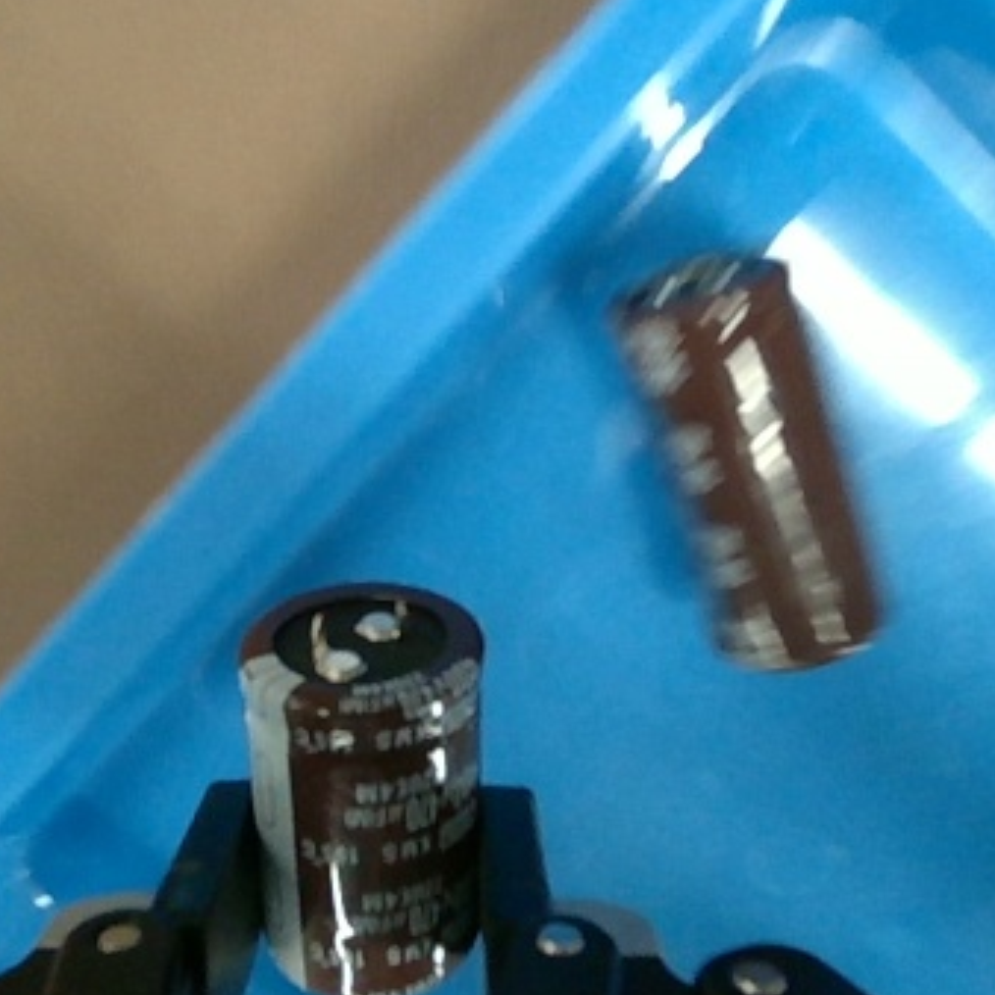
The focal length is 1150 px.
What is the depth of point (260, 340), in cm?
19.3
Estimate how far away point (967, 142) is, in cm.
17.6
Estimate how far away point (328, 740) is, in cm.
12.9
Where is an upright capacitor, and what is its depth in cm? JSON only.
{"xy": [363, 793], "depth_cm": 13.1}
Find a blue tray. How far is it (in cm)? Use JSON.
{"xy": [369, 372], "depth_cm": 16.2}
